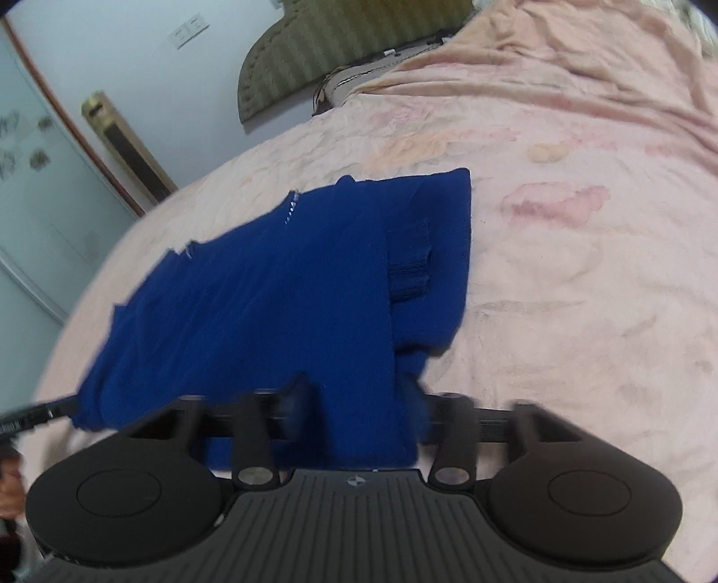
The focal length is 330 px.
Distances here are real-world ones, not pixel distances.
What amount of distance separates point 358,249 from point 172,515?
0.678ft

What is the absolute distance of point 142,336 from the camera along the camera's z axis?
292 millimetres

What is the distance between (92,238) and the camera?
1.12 meters

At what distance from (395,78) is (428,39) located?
96.4 centimetres

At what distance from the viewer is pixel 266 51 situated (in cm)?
103.9

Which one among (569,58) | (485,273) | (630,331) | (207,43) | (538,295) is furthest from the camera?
(207,43)

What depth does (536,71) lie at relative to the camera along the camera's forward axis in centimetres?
29.5

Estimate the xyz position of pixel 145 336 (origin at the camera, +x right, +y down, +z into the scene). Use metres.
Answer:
(-0.215, 0.036, 0.291)

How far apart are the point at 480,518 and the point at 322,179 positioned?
373mm

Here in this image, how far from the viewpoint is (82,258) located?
3.440 ft

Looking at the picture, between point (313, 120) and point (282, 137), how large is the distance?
70mm

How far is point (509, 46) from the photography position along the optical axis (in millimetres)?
382

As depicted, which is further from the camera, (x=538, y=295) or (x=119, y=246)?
(x=119, y=246)

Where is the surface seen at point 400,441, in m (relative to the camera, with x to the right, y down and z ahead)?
(0.018, 0.056, 0.124)

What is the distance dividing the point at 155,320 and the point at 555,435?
13.82 inches

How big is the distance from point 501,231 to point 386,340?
106 millimetres

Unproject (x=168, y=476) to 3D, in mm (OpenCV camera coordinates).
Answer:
(-36, 34, 51)

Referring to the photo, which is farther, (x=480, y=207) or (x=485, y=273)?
(x=480, y=207)

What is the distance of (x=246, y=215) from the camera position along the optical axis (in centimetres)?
40.6

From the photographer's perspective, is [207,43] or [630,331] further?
[207,43]

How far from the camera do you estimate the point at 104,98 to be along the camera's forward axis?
2.848 ft

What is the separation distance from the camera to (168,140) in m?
1.25

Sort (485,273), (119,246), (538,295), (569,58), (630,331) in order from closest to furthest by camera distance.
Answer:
(630,331) → (538,295) → (485,273) → (569,58) → (119,246)
